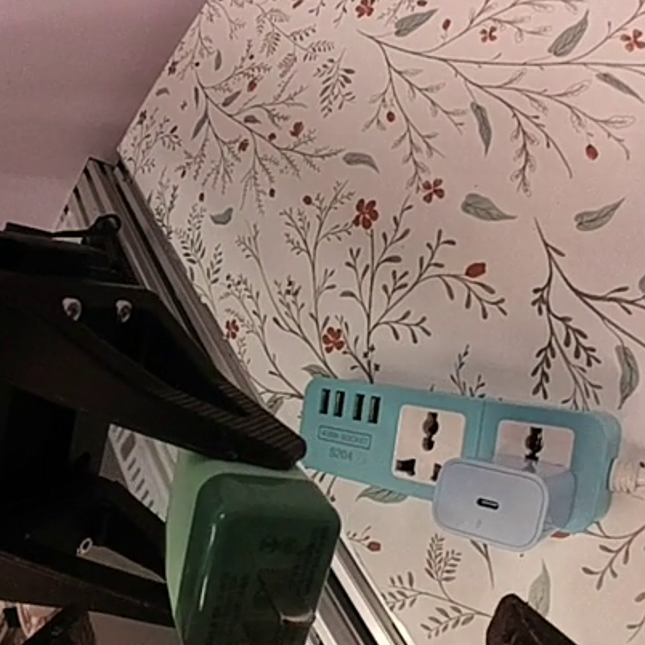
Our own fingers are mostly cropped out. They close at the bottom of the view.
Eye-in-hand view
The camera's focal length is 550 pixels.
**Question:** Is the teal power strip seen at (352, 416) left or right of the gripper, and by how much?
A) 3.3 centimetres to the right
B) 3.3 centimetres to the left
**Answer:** A

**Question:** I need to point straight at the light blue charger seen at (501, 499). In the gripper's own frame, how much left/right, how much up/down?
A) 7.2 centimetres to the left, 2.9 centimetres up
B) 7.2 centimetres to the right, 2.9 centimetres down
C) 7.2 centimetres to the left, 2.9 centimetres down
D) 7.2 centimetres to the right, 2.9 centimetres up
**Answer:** B

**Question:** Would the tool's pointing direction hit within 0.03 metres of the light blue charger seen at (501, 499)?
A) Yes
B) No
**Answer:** B

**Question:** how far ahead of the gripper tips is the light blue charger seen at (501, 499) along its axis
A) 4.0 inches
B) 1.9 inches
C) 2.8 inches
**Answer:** C

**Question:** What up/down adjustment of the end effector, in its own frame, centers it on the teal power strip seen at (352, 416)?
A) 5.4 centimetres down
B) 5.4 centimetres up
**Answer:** A

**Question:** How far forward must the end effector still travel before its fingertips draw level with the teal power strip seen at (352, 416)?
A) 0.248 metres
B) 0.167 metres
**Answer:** B

